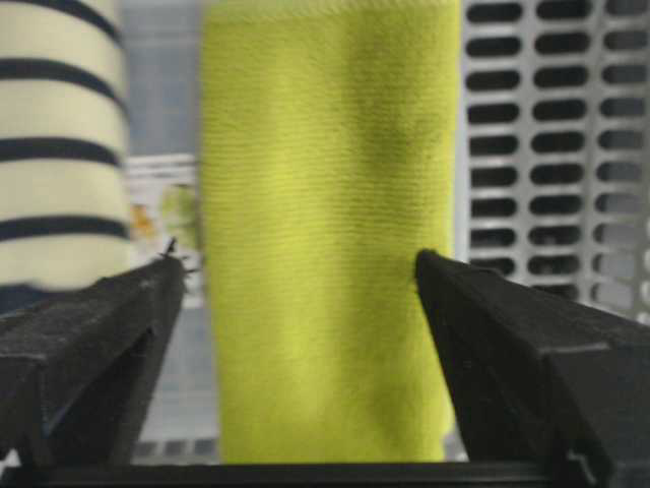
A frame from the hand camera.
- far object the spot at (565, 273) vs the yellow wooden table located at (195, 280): can't see any yellow wooden table
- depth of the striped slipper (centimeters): 17
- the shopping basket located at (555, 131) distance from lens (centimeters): 29
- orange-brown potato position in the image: no orange-brown potato in view
